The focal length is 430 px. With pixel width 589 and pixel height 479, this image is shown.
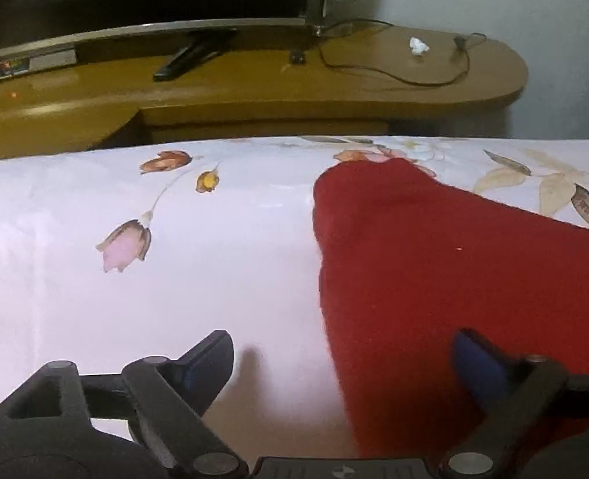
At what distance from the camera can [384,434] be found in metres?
0.133

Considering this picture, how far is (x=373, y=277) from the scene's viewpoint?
0.561 feet

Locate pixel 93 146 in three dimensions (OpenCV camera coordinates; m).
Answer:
(-0.254, -0.114, 0.497)

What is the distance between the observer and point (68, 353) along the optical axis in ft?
0.573

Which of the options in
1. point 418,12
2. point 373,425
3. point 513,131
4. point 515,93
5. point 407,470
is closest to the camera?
point 407,470

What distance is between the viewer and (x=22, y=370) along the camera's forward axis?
16.4 cm

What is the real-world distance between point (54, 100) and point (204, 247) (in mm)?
516

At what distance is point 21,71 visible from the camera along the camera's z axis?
622 millimetres

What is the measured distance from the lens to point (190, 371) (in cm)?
10.6

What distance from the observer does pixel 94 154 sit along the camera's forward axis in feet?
0.957

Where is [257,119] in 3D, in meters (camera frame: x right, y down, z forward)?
(-0.051, -0.160, 0.568)

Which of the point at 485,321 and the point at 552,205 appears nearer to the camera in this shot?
the point at 485,321

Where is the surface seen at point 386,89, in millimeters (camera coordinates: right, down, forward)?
(131, -219, 599)

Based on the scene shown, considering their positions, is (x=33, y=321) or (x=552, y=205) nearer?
(x=33, y=321)

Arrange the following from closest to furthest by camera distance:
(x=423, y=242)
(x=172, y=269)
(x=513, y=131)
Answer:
(x=423, y=242) < (x=172, y=269) < (x=513, y=131)

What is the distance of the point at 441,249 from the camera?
0.174 meters

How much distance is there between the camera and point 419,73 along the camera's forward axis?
65.8 centimetres

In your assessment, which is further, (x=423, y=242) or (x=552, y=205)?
(x=552, y=205)

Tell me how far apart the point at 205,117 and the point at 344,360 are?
0.467 m

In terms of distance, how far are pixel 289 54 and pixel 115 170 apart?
1.552 feet

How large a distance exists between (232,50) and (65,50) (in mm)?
298

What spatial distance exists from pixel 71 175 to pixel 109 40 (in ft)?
1.645

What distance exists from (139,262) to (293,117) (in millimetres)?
400
